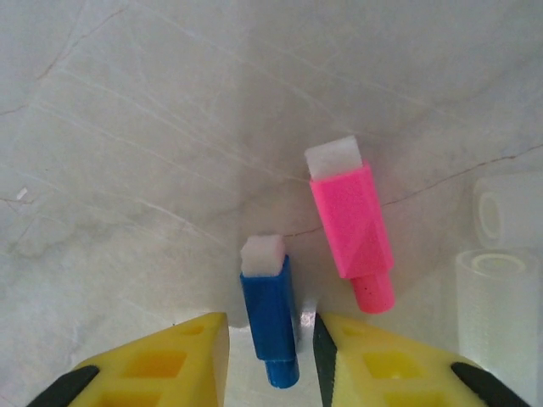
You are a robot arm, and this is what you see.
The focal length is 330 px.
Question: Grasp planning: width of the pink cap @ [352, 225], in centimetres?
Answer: Something like 1.2 centimetres.

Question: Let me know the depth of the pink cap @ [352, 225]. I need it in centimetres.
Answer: It's about 7.2 centimetres away.

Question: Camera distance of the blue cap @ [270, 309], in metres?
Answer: Around 0.080 metres.

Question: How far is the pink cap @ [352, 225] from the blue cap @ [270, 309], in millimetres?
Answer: 29 millimetres

